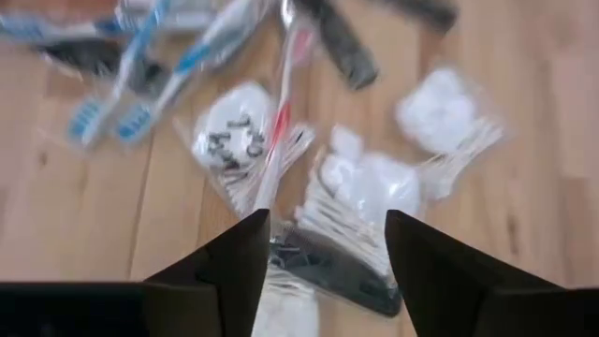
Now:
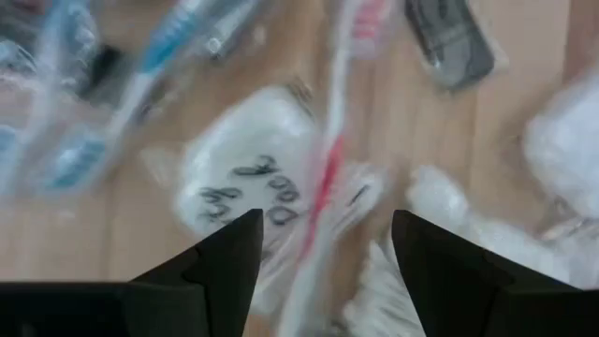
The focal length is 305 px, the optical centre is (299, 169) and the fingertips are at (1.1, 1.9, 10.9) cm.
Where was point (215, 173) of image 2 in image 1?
[216, 125]
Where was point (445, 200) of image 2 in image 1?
[350, 141]
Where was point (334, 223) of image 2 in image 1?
[286, 153]
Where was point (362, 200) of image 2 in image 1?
[302, 141]
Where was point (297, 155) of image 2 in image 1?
[264, 116]
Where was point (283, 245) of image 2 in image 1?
[256, 169]
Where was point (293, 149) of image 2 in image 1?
[261, 112]
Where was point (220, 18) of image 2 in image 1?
[222, 48]
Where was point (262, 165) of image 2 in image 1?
[243, 120]
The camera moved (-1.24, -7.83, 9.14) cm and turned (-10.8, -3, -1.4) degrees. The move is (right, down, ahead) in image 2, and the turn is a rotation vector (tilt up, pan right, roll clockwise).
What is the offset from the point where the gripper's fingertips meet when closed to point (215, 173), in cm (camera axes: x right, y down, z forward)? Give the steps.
Same point in image 1: (216, 125)
Lens distortion: small
Corrected for the turn = (216, 125) rotated by (10.8, 3, 1.4) degrees = (231, 63)
Parallax in y = 63 - 173 = -110 px
Pixels from centre = 63 - 169 = -106 px
Depth = (focal length · move down - pixels from centre · move ahead) / parallax = (305 · (-7.83) - (-106) · 9.14) / (-110) = (-2388.15 - (-968.84)) / (-110) = -1419.31 / (-110) = 12.9 cm
Right of the camera = (x - centre x) · depth / focal length = (215 - 299) · 12.9 / 305 = -3.6 cm
Down from the camera = (y - centre y) · depth / focal length = (173 - 169) · 12.9 / 305 = 0.2 cm
Offset = (right, down, depth) - fingertips = (-3.6, 0.2, 12.9) - (1.1, 1.9, 10.9) = (-4.7, -1.7, 2.0) cm
Would the fingertips close on that exact spot? no
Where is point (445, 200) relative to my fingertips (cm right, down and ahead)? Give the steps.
Same point in image 1: (350, 141)
Lens distortion: small
Corrected for the turn = (350, 141) rotated by (10.8, 3, 1.4) degrees = (370, 82)
Parallax in y = 82 - 200 = -118 px
Pixels from centre = 82 - 169 = -87 px
Depth = (focal length · move down - pixels from centre · move ahead) / parallax = (305 · (-7.83) - (-87) · 9.14) / (-118) = (-2388.15 - (-795.18)) / (-118) = -1592.97 / (-118) = 13.5 cm
Right of the camera = (x - centre x) · depth / focal length = (445 - 299) · 13.5 / 305 = 6.5 cm
Down from the camera = (y - centre y) · depth / focal length = (200 - 169) · 13.5 / 305 = 1.4 cm
Offset = (right, down, depth) - fingertips = (6.5, 1.4, 13.5) - (1.1, 1.9, 10.9) = (5.4, -0.5, 2.6) cm
Would the fingertips close on that exact spot? no
